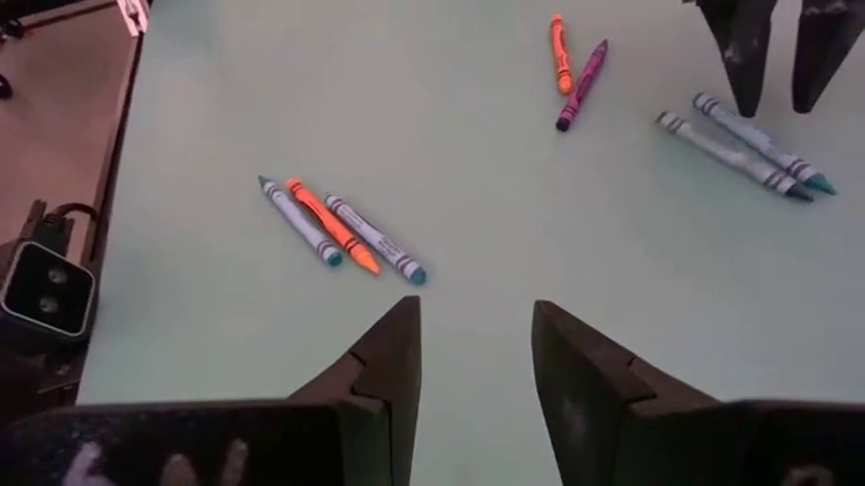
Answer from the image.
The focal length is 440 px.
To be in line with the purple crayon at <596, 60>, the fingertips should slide four inches right.
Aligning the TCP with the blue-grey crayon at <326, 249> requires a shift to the left.
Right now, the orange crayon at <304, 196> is seven inches from the gripper tips.
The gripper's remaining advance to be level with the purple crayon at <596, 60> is nine inches.
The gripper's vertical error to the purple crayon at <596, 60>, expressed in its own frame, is three inches up.
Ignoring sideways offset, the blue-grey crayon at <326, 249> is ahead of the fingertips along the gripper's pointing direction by five inches.
